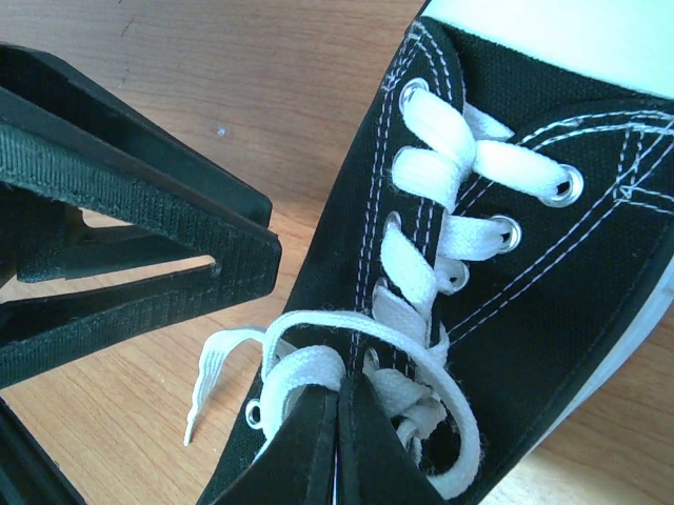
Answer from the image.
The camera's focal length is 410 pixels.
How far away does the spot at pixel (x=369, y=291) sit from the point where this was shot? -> About 11 cm
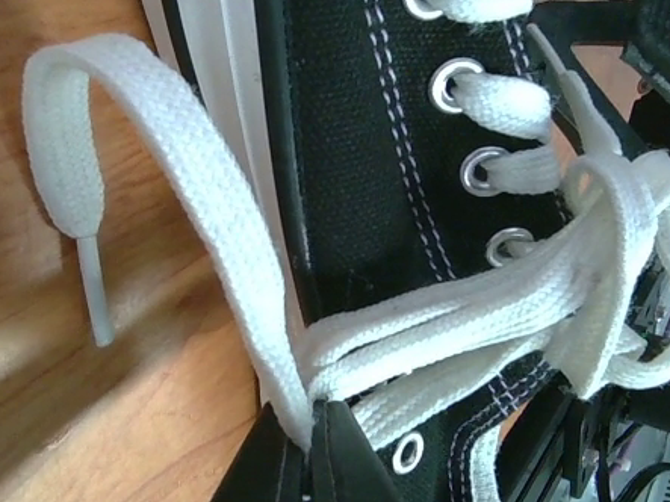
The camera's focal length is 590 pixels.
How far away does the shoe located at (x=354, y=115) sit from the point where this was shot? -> About 9 cm
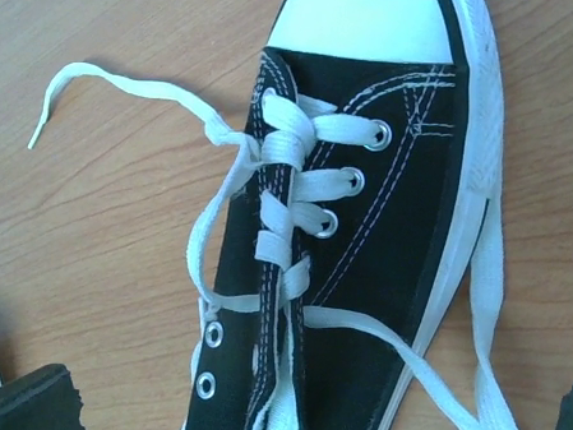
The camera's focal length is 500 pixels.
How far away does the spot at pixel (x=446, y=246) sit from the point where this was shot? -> About 15 cm
